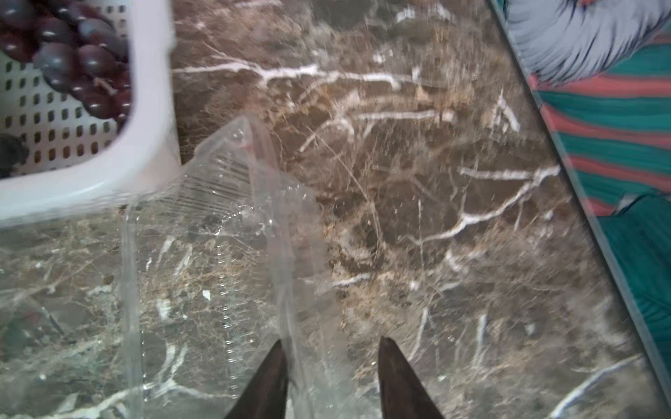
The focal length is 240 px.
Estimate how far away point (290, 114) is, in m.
0.225
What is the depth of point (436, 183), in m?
0.232
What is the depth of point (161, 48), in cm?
10.8
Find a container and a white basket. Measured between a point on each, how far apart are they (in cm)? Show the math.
Container: pixel (227, 284), depth ~ 18.7 cm
White basket: pixel (87, 168), depth ~ 9.2 cm
Gap in the image plane ~ 7.0 cm
Depth gap = 18.7 - 9.2 = 9.5 cm
Distance = sqrt(gap in the image plane**2 + depth gap**2) = sqrt(7.0**2 + 9.5**2) = 11.8 cm
